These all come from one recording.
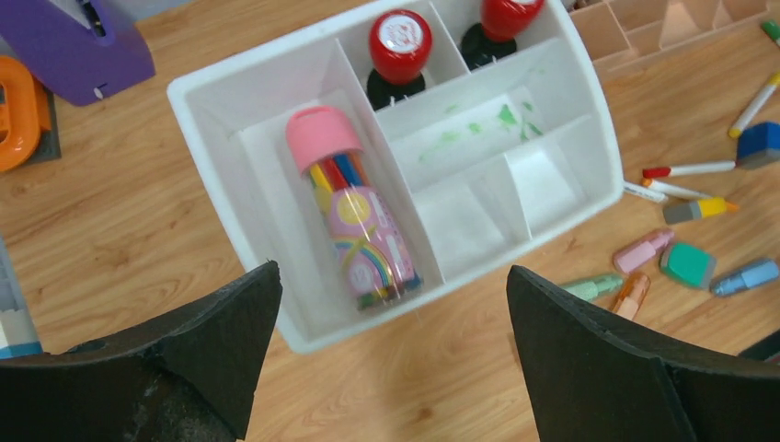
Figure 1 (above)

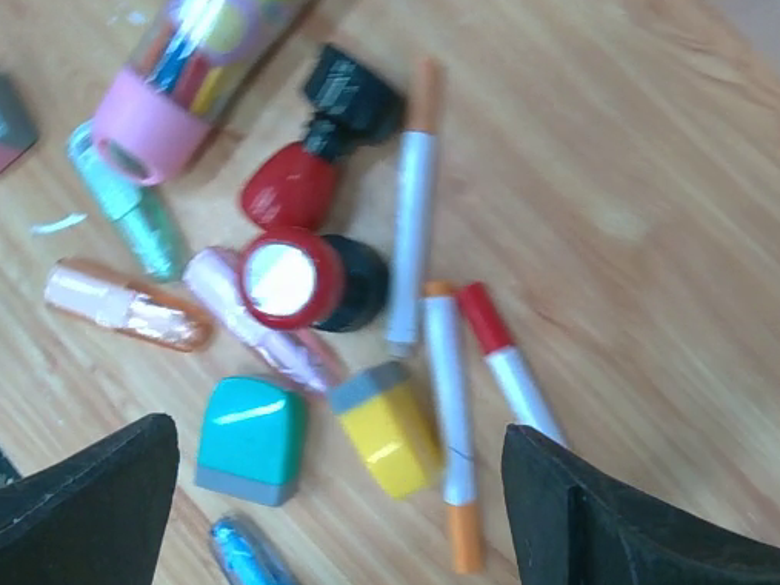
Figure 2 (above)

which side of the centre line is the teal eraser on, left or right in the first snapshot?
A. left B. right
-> B. right
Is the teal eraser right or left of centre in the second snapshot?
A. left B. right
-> A. left
